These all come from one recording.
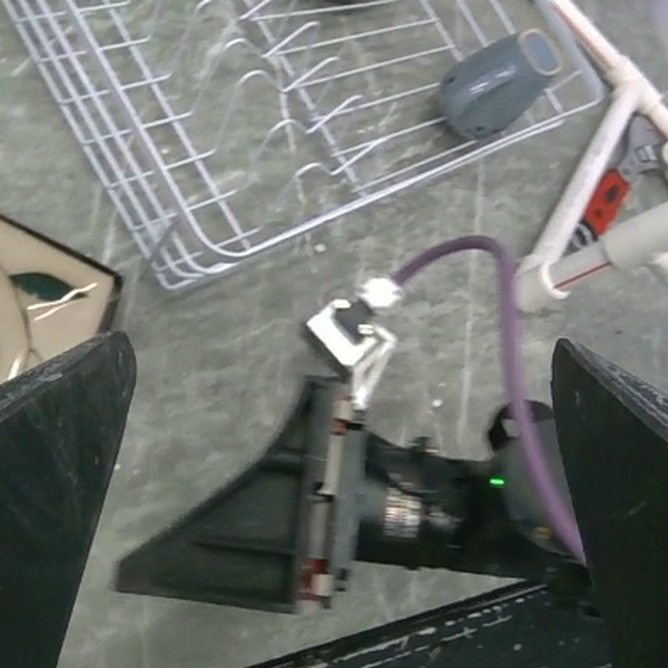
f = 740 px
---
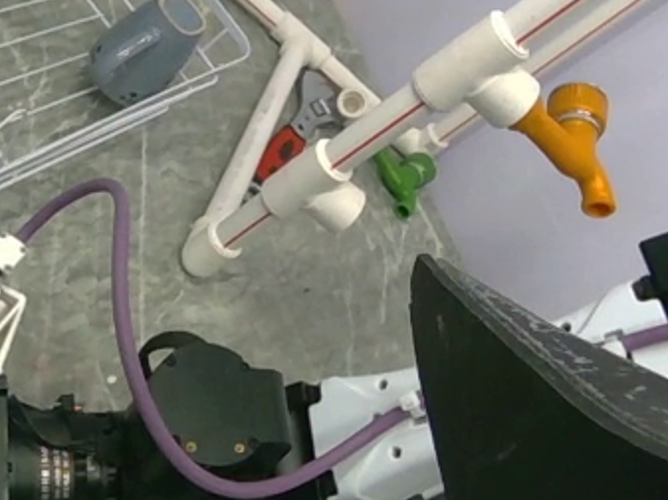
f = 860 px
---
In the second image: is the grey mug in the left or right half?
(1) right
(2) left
(2) left
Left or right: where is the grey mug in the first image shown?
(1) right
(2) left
(1) right
